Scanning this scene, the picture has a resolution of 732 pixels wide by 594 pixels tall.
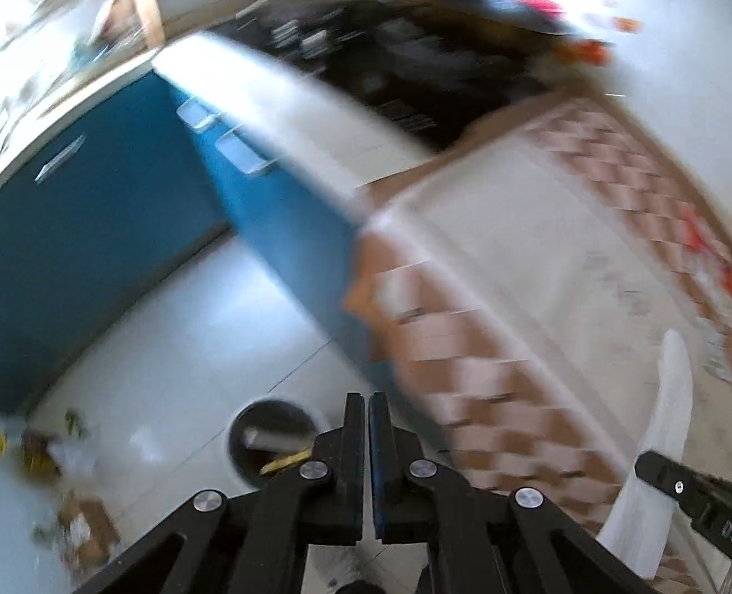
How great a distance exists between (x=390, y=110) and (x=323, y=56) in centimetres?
20.9

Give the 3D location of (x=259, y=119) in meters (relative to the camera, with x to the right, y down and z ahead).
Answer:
(-0.143, -0.243, 0.396)

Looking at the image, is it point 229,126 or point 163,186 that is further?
point 163,186

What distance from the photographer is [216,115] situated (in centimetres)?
49.1

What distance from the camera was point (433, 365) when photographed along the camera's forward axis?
358mm

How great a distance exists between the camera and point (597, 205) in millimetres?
338

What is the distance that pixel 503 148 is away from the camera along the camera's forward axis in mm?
360

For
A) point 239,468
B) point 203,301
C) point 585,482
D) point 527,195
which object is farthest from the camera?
point 203,301

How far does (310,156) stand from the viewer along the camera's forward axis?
1.174ft

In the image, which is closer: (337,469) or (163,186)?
(337,469)

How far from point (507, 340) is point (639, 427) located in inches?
6.62

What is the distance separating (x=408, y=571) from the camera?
730mm

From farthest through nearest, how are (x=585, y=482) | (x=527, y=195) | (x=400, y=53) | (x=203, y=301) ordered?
(x=203, y=301) > (x=400, y=53) > (x=527, y=195) > (x=585, y=482)

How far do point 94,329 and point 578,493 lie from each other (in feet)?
4.58

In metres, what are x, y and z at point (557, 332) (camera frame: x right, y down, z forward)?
(0.168, 0.030, 0.258)

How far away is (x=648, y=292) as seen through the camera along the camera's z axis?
0.29 meters

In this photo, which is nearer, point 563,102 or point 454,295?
point 454,295

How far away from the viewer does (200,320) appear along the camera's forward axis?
41.19 inches

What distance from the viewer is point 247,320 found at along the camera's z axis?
3.461 ft

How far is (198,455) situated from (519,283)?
1006 mm

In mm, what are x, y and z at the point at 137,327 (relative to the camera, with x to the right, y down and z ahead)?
(-838, 103, 1021)

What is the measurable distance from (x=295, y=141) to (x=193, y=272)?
3.066 ft
